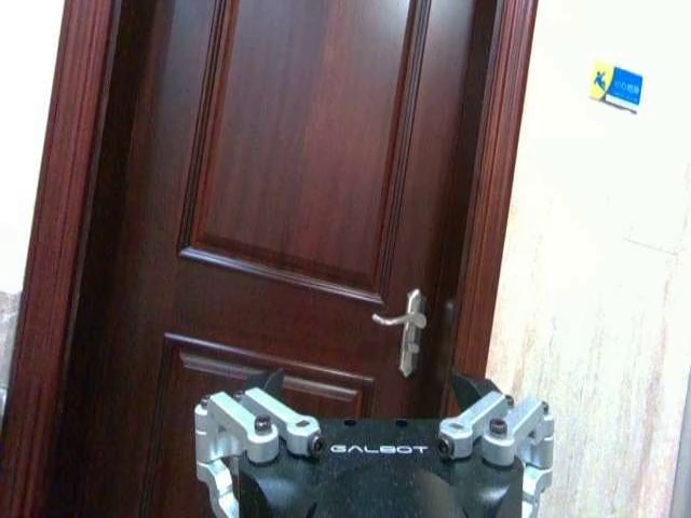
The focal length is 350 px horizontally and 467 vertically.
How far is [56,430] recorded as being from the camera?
596mm

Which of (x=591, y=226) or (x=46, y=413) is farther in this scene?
(x=591, y=226)

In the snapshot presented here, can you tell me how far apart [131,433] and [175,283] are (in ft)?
0.797

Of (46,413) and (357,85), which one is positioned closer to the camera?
(46,413)

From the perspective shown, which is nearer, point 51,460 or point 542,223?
point 51,460

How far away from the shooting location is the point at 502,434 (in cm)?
13.5

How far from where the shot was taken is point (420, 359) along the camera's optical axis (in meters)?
0.783

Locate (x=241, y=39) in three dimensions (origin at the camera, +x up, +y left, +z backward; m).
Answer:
(0.348, 0.223, -0.720)

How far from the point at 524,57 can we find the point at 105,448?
101.6 cm

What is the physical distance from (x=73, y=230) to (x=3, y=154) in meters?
0.156

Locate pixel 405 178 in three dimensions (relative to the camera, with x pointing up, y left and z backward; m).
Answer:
(0.143, -0.124, -0.780)

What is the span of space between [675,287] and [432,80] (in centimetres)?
63.3

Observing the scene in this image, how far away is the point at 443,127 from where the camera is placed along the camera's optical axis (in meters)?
0.792

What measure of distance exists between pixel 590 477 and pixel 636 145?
543 mm

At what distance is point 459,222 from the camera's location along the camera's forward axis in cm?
74.4

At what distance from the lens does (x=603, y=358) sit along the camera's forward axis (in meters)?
0.742

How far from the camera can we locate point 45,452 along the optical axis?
23.13 inches

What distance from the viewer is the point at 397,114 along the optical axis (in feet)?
2.544

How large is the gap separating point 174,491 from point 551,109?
980 mm

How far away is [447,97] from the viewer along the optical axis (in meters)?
0.793

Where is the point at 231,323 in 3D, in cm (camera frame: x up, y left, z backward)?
(-9.2, 24.5, -73.0)
